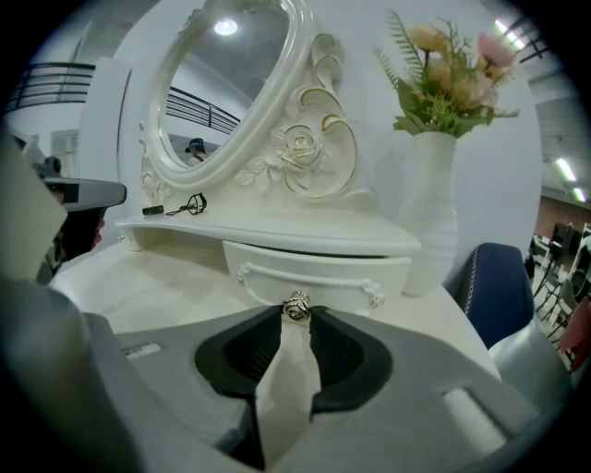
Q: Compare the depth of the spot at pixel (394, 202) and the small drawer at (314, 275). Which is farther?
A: the spot at pixel (394, 202)
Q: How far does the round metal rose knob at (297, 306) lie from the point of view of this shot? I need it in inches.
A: 4.0 in
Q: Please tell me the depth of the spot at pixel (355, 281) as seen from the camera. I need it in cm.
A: 10.6 cm
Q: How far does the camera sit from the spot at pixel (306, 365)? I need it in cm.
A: 9.5 cm
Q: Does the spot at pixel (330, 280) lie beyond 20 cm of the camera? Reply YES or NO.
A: NO
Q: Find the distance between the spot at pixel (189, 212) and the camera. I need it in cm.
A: 21.6 cm
